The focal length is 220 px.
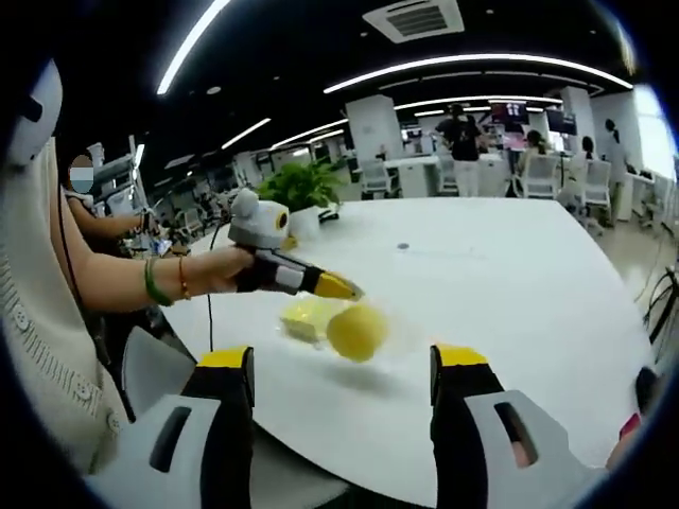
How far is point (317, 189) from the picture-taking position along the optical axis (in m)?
0.870

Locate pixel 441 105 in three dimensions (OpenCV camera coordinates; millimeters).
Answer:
(2672, -3877, 4603)

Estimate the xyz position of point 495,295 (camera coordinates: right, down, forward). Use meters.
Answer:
(0.314, 0.090, 0.372)

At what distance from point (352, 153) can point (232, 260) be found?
19.088 feet

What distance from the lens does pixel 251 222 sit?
0.265 metres

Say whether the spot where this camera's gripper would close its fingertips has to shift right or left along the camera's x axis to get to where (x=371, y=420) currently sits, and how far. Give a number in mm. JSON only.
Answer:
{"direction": "right", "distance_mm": 29}

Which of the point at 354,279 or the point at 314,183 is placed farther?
the point at 314,183

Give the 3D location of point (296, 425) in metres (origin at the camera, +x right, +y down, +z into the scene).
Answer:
(-0.063, 0.246, 0.240)

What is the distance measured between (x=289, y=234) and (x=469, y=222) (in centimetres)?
69.6

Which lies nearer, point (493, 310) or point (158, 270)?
point (158, 270)

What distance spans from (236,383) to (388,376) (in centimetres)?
28.2

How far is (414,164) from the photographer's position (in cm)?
293.0

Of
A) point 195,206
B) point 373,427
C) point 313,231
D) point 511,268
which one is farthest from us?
point 195,206

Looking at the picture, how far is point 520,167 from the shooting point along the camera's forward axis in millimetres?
1930

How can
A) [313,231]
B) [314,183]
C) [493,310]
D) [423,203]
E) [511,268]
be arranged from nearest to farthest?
[493,310] → [511,268] → [314,183] → [313,231] → [423,203]

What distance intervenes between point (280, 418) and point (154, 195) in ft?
20.234

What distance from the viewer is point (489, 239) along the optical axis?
575mm

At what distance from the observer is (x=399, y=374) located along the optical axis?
29.0 centimetres

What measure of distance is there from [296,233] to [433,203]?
658mm

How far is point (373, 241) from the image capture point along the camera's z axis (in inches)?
29.80

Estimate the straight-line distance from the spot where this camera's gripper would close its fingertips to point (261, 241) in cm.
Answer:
19.1

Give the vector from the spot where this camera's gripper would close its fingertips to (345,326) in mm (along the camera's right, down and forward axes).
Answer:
(-6, 39, 144)

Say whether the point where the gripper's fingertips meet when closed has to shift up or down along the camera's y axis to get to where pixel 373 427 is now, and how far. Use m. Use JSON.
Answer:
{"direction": "down", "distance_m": 0.172}

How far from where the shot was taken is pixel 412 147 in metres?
5.149

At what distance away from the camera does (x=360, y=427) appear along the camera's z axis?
22.5 cm

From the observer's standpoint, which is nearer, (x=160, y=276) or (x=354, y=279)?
(x=160, y=276)

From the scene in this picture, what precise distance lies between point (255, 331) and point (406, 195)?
3147 mm
